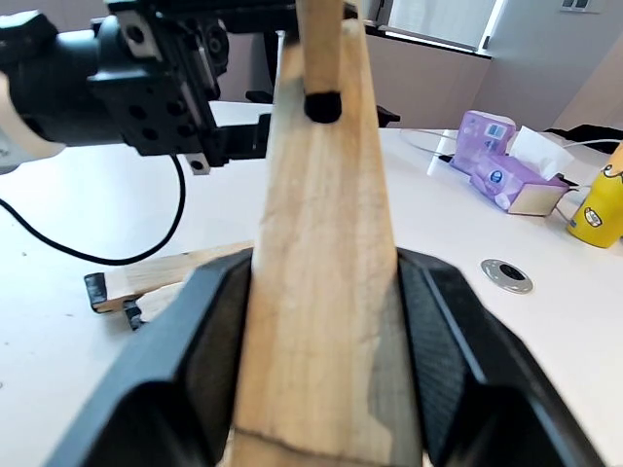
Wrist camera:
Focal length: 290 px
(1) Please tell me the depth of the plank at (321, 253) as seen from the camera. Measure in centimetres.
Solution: 8.8 cm
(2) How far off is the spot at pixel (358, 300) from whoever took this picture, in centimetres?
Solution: 8.3 cm
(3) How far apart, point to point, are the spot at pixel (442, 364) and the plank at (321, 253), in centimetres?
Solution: 4.3 cm
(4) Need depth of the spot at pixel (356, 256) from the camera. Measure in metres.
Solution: 0.088 m
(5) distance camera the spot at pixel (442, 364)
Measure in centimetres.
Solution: 6.1 cm
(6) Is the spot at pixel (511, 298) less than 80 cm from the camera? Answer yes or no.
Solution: Yes
